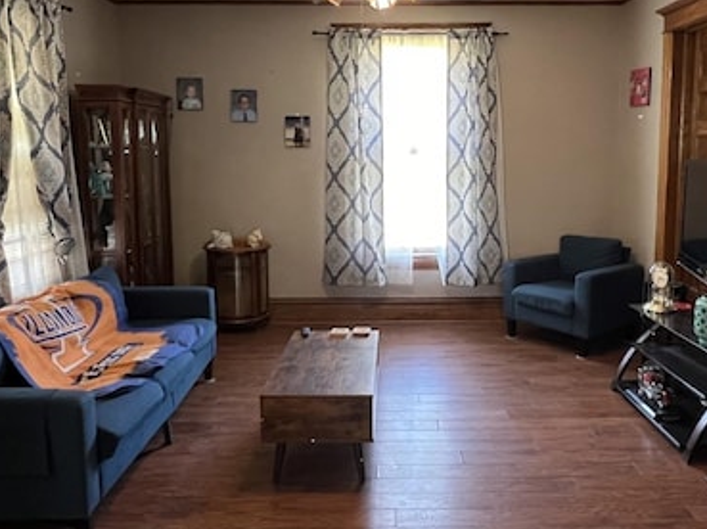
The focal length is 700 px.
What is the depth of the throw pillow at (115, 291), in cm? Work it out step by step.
Endpoints: (89, 272), (126, 326)
Real size ~ 39.1 cm
Size in the image = sqrt((126 - 89)**2 + (326 - 272)**2) = 65 px
Depth = focal length * real size / size in the image = 700 * 39.1 / 65 = 421.1 cm
